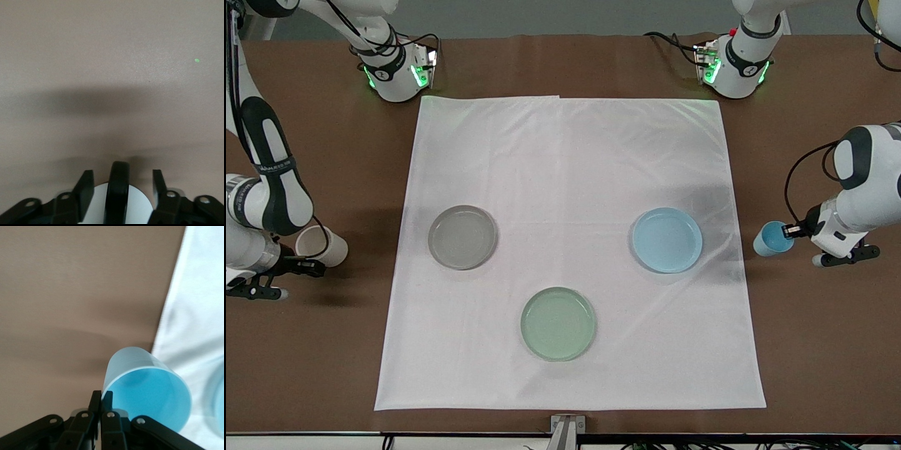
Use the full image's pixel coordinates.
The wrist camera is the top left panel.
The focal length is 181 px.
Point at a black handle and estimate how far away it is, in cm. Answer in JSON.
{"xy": [118, 186], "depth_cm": 14.7}
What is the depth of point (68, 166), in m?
0.197
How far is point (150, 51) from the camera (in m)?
0.180
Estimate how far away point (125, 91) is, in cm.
18.6
